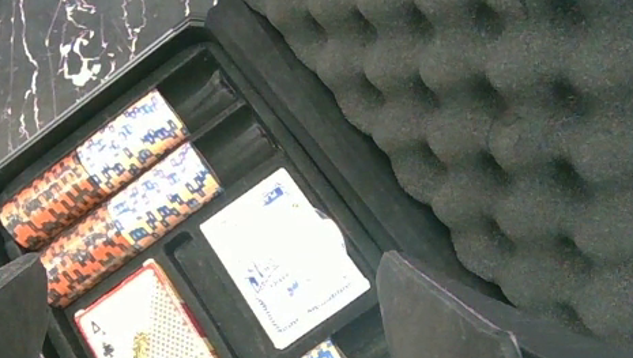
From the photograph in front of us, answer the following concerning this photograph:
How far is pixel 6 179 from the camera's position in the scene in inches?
14.74

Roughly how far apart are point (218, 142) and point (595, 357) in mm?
322

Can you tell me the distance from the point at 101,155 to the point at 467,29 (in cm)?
22.8

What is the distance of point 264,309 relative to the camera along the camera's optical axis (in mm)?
352

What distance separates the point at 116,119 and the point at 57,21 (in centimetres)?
13.6

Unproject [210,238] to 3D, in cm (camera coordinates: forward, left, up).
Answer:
(36.6, 6.7, -3.8)

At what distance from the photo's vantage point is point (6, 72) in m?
0.443

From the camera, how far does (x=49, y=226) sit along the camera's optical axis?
1.201ft

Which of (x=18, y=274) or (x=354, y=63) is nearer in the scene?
(x=18, y=274)

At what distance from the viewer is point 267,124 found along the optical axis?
36.6 centimetres

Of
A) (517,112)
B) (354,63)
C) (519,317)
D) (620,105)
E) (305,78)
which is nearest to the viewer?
(519,317)

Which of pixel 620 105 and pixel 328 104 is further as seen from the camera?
pixel 328 104

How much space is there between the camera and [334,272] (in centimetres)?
35.1

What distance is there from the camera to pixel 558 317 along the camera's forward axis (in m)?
0.297

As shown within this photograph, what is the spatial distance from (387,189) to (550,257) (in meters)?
0.086

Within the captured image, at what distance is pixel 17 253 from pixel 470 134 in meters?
0.285

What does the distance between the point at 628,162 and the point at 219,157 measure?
23.0 centimetres

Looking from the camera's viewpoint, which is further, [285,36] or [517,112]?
[285,36]

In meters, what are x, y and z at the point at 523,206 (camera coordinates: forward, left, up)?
(0.287, -0.093, -0.013)

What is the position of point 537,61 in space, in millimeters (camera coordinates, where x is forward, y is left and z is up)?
(262, -89, 48)

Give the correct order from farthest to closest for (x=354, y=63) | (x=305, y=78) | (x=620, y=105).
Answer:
(x=305, y=78) > (x=354, y=63) > (x=620, y=105)

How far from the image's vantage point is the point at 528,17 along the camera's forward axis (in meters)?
0.259

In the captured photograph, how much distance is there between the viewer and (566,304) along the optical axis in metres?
0.291
